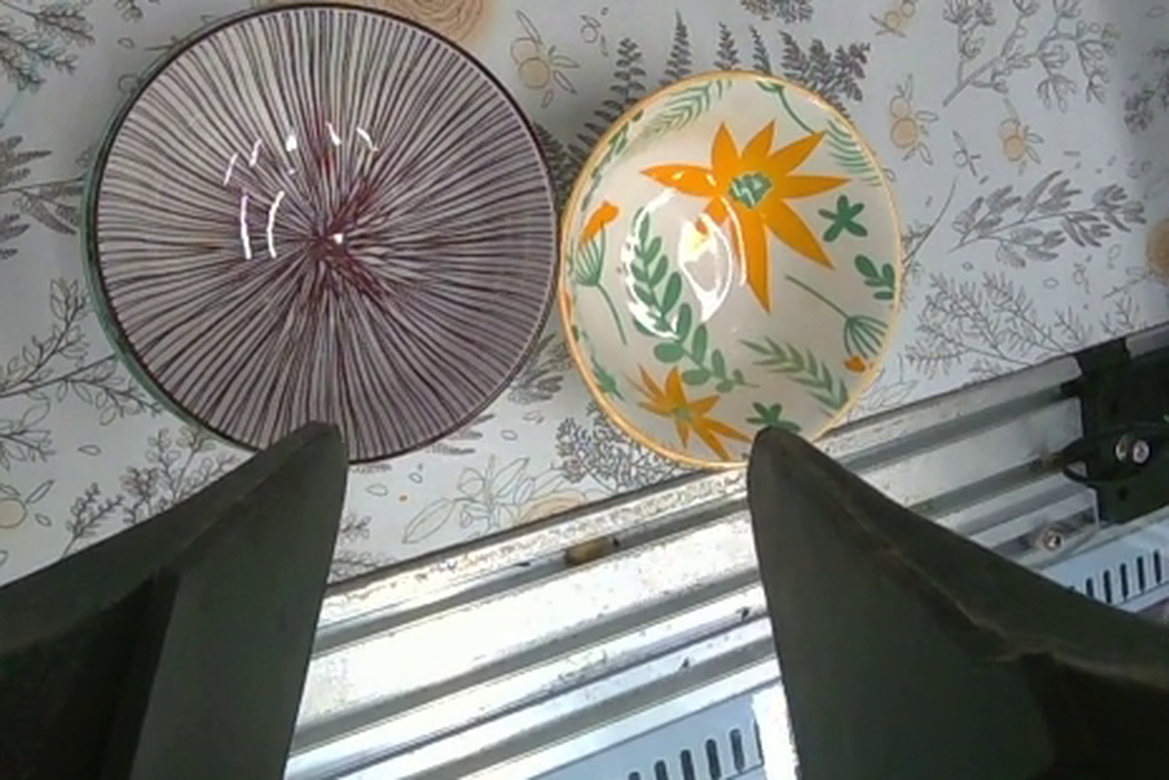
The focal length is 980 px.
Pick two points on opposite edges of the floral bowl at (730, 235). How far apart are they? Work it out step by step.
Physical span ~ 12.0 cm
Edges: (730, 71), (730, 464)
Span in pixels = 464 - 71 = 393 px
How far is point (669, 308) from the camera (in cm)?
34.4
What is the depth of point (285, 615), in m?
0.121
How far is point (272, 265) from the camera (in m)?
0.278
